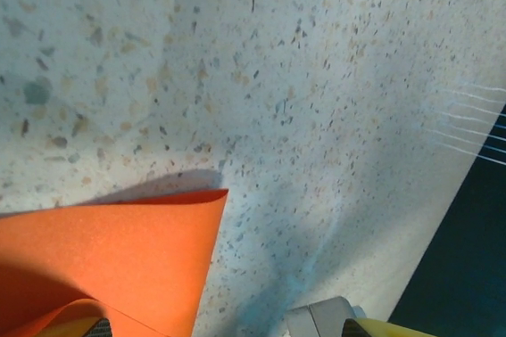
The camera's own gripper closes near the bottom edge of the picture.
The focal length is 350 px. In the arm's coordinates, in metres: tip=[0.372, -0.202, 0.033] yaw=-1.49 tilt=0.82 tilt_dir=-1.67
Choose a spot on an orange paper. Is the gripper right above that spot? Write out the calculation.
Orange paper: pixel (128, 263)
Spot straight below the gripper: (170, 287)
Error right in the image ≈ -0.012 m
Error up in the image ≈ 0.018 m
Image right, in the arm's axes = (cos(yaw), sin(yaw)) = (cos(-1.49), sin(-1.49)) = (0.081, -0.997)
Image up, in the arm's axes = (-sin(yaw), cos(yaw)) = (0.997, 0.081)
Move = error right × image right + error up × image up = -0.012 × (0.081, -0.997) + 0.018 × (0.997, 0.081) = (0.017, 0.013) m
Target = tip + move = (0.372, -0.202) + (0.017, 0.013) = (0.389, -0.189) m
Length of the move = √(0.017² + 0.013²) = 0.021 m
Lined up (within 0.02 m)? 0.021 ≥ 0.02, so no
